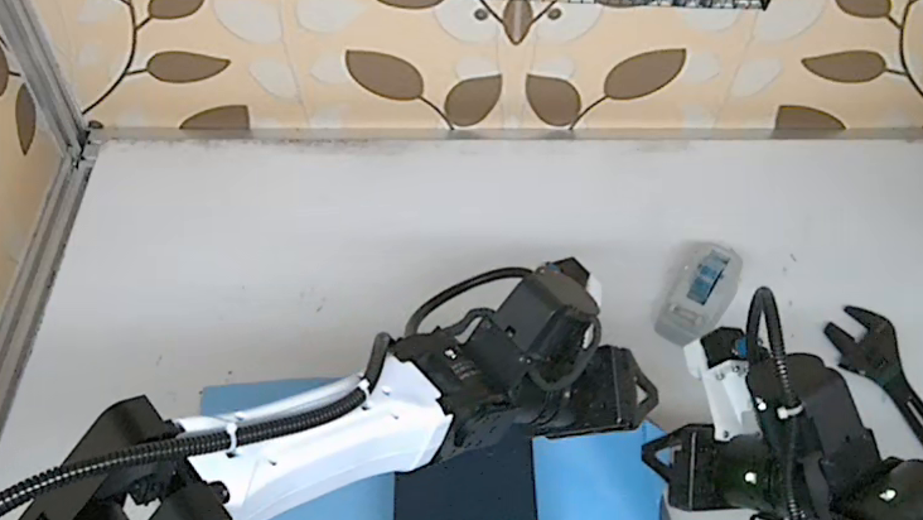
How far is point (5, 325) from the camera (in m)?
1.109
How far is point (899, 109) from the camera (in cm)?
122.9
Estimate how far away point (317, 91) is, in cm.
120.8
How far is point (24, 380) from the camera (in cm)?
101.5
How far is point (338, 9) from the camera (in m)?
1.109
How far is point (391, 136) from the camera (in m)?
1.232
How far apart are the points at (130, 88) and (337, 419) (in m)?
0.809
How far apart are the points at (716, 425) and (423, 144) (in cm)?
60.3
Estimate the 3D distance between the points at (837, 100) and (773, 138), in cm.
9.3
